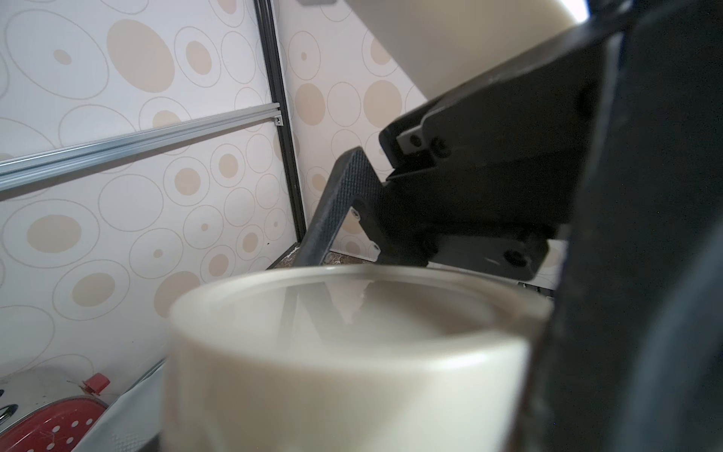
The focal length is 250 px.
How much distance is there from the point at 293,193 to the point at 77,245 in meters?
0.54

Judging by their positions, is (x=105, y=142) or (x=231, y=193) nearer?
(x=105, y=142)

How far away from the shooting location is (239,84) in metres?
0.65

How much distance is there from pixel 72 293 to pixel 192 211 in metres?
0.24

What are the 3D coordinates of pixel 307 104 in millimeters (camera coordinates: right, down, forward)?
(-149, -336, 742)

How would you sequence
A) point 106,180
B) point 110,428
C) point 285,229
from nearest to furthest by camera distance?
point 110,428
point 106,180
point 285,229

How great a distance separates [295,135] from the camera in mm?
807

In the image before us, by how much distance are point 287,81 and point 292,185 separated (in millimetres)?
299

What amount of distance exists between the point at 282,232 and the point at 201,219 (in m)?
0.30

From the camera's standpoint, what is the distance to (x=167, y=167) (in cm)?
53.4

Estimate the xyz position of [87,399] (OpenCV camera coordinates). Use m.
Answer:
(-0.373, 0.223, 0.345)

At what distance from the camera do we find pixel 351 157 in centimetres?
10.9

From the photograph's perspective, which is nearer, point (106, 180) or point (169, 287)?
point (106, 180)

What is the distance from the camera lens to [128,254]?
1.631ft

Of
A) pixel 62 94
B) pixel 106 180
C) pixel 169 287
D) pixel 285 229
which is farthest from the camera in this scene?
pixel 285 229

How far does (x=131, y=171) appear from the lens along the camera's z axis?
18.80 inches

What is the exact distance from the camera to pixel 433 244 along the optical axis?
0.399ft

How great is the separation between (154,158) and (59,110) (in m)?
0.14

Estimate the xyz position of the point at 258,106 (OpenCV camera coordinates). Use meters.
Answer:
(-0.275, -0.308, 0.694)

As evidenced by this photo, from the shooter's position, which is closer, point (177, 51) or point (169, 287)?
point (177, 51)

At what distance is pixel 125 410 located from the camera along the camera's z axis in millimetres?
217

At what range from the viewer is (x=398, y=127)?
116mm

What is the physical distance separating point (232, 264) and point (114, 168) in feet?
1.13
